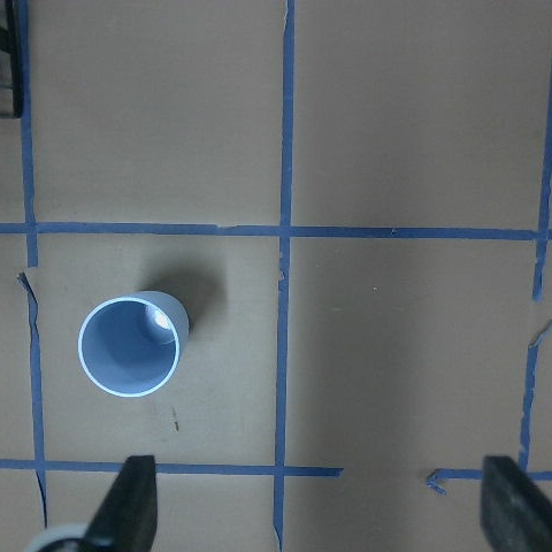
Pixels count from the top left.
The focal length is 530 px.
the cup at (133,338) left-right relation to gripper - left
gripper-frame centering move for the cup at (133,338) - 147 millimetres to the left, 38 millimetres down
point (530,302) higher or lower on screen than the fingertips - higher
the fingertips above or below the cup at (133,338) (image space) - below
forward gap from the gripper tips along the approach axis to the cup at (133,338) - 340 millimetres
